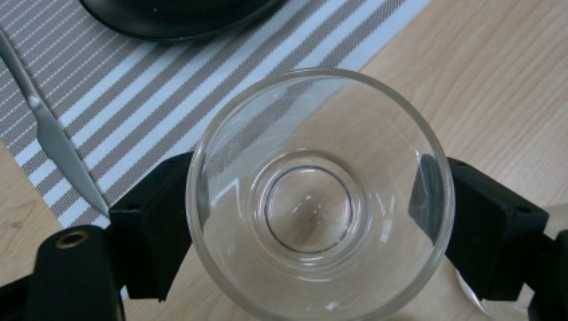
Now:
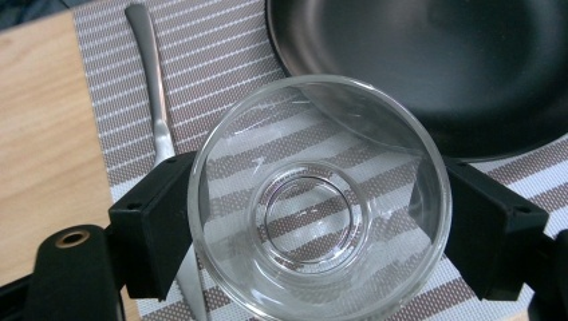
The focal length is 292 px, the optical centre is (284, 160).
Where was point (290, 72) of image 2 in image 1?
[104, 23]
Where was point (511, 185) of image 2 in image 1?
[289, 39]
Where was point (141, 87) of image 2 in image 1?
[11, 82]
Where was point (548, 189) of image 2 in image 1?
[314, 31]
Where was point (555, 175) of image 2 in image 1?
[316, 20]
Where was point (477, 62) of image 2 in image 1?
out of view
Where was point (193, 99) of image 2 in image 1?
[54, 74]
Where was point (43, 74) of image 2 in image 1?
out of view
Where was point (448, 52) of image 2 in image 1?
out of view
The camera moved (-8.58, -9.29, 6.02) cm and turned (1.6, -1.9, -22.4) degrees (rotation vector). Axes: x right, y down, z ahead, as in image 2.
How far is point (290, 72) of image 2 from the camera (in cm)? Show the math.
In image 1: (104, 23)
Lens distortion: small
With the camera's turn undone = (104, 23) rotated by (-1.6, 1.9, 22.4) degrees = (181, -20)
Parallax in x = 181 - 290 = -109 px
Pixels from centre = 181 - 284 = -103 px
Depth = (focal length × move right - pixels from centre × move ahead) / parallax = (292 × (-8.58) - (-103) × 6.02) / (-109) = (-2505.36 - (-620.06)) / (-109) = -1885.3 / (-109) = 17.3 cm
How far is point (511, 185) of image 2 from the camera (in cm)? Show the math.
In image 1: (289, 39)
Lens distortion: small
With the camera's turn undone = (289, 39) rotated by (-1.6, 1.9, 22.4) degrees = (342, 61)
Parallax in x = 342 - 511 = -169 px
Pixels from centre = 342 - 284 = 58 px
Depth = (focal length × move right - pixels from centre × move ahead) / parallax = (292 × (-8.58) - 58 × 6.02) / (-169) = (-2505.36 - 349.16) / (-169) = -2854.52 / (-169) = 16.9 cm
